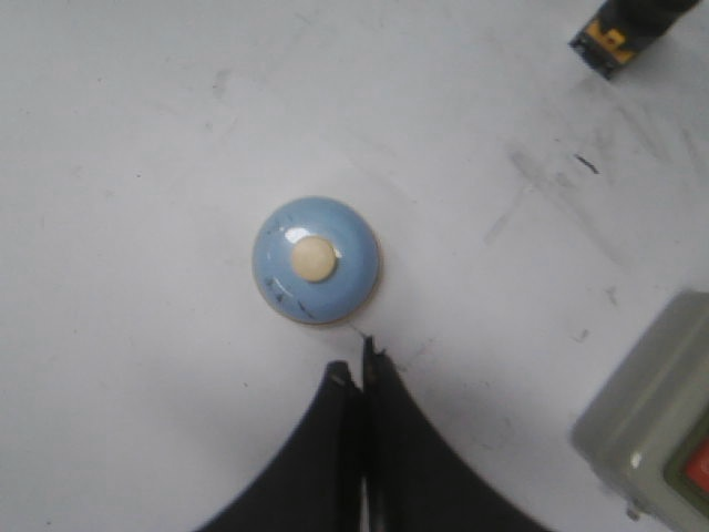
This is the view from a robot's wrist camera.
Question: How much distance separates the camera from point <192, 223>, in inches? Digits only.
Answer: 10.7

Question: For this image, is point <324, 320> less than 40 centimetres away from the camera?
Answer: Yes

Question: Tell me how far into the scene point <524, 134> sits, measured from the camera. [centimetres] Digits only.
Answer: 28.0

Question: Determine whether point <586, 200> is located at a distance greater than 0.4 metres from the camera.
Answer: No

